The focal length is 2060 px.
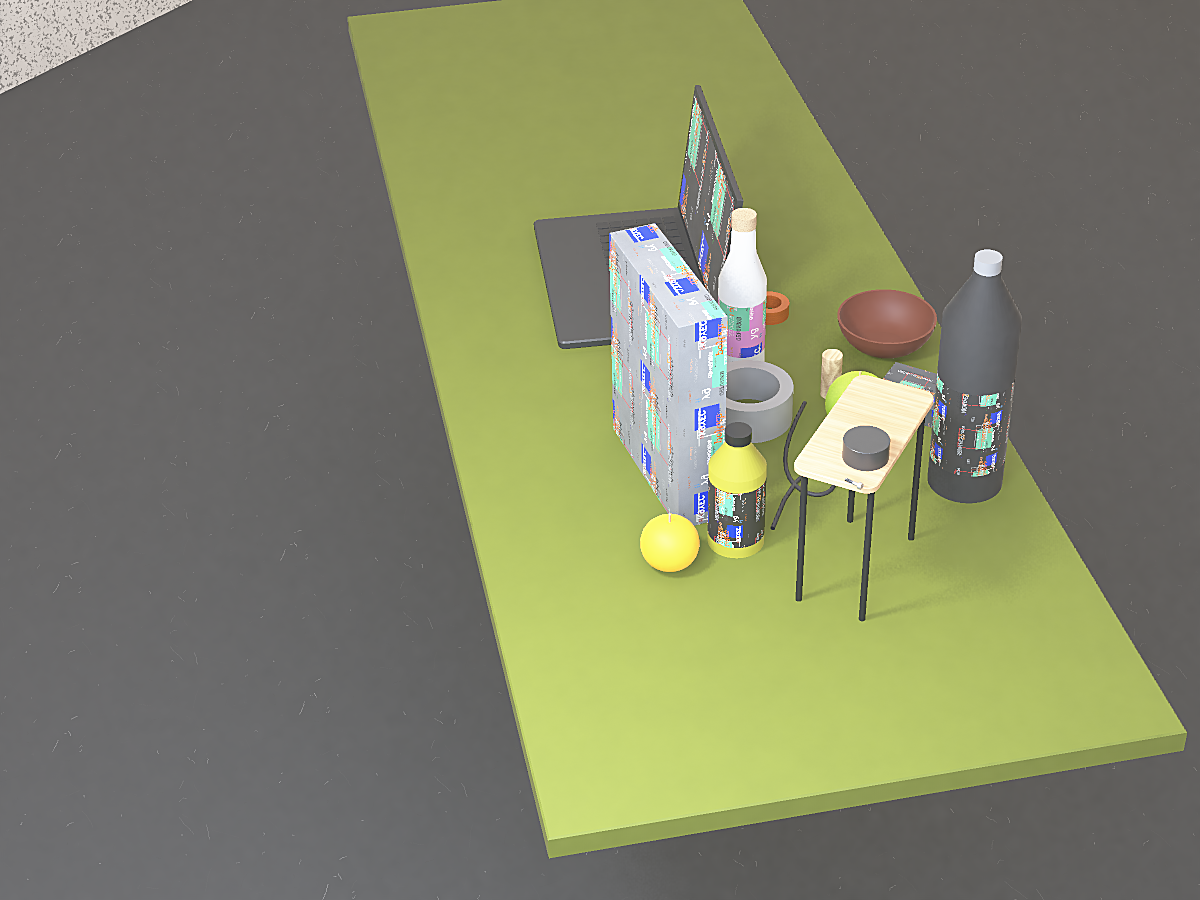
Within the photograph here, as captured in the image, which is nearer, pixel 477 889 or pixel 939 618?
pixel 939 618

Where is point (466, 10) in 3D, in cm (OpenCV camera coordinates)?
(-22.7, -74.7, 350.0)

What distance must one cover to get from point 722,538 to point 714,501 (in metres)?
0.049

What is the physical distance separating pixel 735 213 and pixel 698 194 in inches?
12.29

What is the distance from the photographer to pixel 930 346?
2.670m

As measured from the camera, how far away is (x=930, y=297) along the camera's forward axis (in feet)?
13.646

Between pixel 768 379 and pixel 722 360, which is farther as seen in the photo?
pixel 768 379

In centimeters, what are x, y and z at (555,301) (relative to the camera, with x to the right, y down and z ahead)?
(-5.9, -19.8, 275.2)

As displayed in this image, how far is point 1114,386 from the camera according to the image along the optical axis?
3.901 metres

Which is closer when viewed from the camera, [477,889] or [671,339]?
[671,339]

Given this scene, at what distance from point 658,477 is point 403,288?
1.915 metres

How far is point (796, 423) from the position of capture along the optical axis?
2536mm

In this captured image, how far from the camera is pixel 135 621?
3431 millimetres

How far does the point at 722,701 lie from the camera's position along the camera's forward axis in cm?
215.8

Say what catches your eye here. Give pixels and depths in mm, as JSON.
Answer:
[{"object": "cylinder", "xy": [830, 369], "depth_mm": 2551}, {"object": "bowl", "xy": [886, 322], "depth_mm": 2700}]

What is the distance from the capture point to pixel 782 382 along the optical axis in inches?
99.62

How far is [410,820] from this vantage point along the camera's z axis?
10.051ft

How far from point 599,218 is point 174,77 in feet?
7.873
